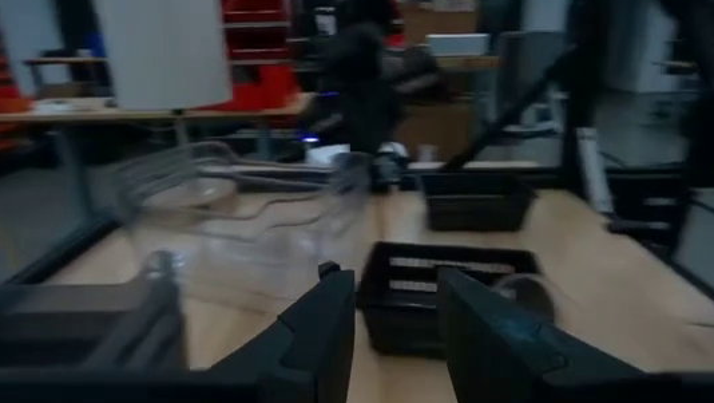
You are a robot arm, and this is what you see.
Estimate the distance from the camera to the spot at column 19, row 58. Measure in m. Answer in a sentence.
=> The spot at column 19, row 58 appears at a camera distance of 3.45 m.
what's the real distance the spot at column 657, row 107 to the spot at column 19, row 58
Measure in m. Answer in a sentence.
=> A straight line from the spot at column 657, row 107 to the spot at column 19, row 58 would be 5.76 m long.
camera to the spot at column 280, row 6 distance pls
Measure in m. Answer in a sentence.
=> The camera sees the spot at column 280, row 6 at a depth of 3.26 m.
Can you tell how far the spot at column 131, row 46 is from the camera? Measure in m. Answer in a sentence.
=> The depth of the spot at column 131, row 46 is 0.58 m.
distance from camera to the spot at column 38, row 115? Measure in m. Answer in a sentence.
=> In this image, the depth of the spot at column 38, row 115 is roughly 2.06 m.
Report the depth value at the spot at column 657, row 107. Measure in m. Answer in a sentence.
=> Seen from the camera, the spot at column 657, row 107 lies at a depth of 4.31 m.
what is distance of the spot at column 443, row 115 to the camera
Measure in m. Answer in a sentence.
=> In camera coordinates, the spot at column 443, row 115 has a depth of 2.42 m.
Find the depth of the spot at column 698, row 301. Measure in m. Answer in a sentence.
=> Measured from the camera, the spot at column 698, row 301 is 0.42 m away.
